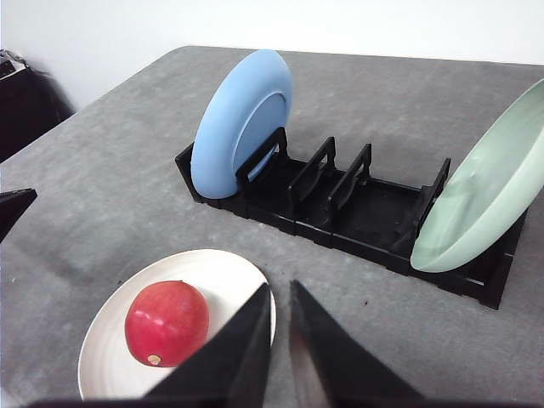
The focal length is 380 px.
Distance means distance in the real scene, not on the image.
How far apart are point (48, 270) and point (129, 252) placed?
11.4cm

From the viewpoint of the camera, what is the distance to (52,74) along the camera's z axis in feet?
5.161

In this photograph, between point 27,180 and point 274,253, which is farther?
point 27,180

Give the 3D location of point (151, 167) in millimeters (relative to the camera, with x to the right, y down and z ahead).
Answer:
(-217, -61, 655)

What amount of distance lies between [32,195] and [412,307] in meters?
0.384

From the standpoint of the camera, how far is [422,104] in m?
0.626

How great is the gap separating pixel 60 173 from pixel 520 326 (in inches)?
28.53

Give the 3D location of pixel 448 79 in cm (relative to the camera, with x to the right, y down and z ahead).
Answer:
(29.0, -21.2, 66.2)

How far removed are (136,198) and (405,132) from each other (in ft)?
1.394

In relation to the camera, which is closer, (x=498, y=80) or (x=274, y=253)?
(x=274, y=253)

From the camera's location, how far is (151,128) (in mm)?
754

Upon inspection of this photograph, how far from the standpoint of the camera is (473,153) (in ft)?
1.409

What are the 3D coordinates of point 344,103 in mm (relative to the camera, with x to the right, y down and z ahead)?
(115, -176, 679)

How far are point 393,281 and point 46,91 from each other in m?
1.713

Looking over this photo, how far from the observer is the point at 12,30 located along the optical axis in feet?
4.933

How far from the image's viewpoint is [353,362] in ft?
0.255

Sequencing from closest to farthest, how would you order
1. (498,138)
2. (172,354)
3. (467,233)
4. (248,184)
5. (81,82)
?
(467,233) → (172,354) → (498,138) → (248,184) → (81,82)

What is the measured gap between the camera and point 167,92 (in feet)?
2.828

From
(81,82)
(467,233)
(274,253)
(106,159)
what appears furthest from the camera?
(81,82)

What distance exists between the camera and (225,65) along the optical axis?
90.4 centimetres

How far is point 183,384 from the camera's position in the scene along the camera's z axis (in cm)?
7.0

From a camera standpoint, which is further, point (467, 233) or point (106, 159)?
point (106, 159)

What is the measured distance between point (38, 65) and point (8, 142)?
1.117 feet
